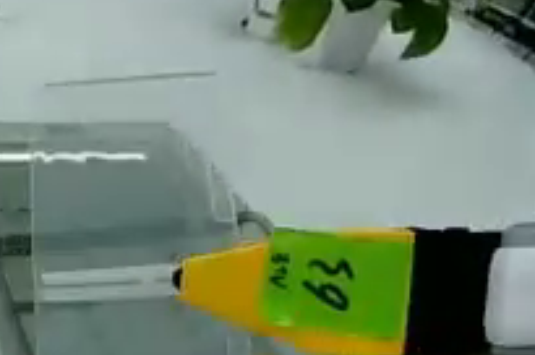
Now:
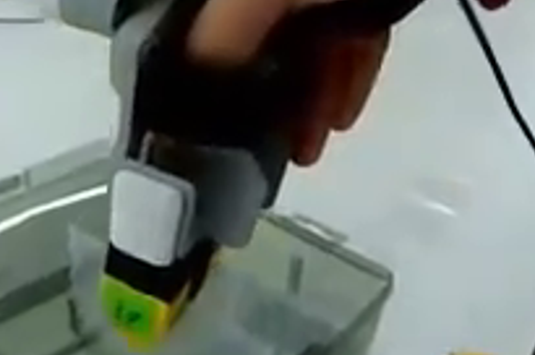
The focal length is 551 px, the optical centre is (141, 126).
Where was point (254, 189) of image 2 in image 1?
moved
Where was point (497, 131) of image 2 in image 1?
hidden
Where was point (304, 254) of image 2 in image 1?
hidden
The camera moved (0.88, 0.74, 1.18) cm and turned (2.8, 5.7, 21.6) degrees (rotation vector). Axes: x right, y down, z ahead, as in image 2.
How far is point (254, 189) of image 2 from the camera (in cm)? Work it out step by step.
In image 1: it moved, so can't triangulate
Depth ≈ 15.3 cm
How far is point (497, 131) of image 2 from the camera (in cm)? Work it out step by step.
In image 1: hidden, so can't triangulate
Depth ≈ 46.4 cm
